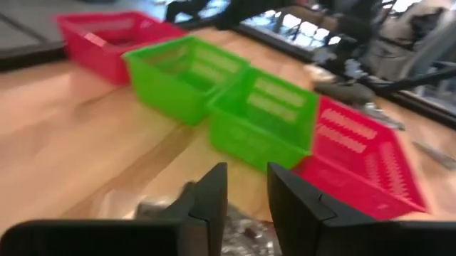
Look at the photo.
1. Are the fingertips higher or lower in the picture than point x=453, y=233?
higher
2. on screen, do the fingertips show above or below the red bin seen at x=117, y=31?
below
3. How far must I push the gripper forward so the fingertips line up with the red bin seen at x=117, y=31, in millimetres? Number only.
317
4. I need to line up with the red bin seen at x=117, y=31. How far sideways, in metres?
0.197 left
